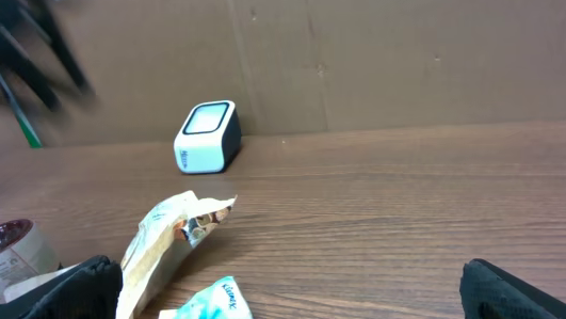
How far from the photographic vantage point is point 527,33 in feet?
1.560

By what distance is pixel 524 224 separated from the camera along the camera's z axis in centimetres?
34.0

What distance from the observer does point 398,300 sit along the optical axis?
298 mm

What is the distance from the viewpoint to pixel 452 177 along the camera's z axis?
0.437 m

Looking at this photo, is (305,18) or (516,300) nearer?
(516,300)

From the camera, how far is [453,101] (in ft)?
1.816

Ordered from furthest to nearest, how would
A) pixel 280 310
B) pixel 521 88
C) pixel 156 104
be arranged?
pixel 156 104, pixel 521 88, pixel 280 310

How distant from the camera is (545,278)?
282 millimetres

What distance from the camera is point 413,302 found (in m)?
0.292

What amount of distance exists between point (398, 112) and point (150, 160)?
19.02 inches

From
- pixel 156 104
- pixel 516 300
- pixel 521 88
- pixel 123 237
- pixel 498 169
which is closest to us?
pixel 516 300

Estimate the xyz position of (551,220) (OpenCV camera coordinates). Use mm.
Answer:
(272, 62, 337)

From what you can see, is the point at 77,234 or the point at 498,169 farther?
the point at 77,234

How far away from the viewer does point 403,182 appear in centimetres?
45.0

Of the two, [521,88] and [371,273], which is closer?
[371,273]

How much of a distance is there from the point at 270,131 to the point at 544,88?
46.8 centimetres

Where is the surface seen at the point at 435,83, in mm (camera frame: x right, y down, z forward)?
(249, -124, 550)

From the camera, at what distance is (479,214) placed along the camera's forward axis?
14.45 inches

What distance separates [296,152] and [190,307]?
345 millimetres

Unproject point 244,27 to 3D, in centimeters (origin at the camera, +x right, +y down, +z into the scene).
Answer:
(-6.7, -23.4, 60.9)

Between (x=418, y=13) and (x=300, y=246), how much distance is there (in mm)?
390

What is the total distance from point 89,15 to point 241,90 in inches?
14.18

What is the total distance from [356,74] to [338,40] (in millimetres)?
65
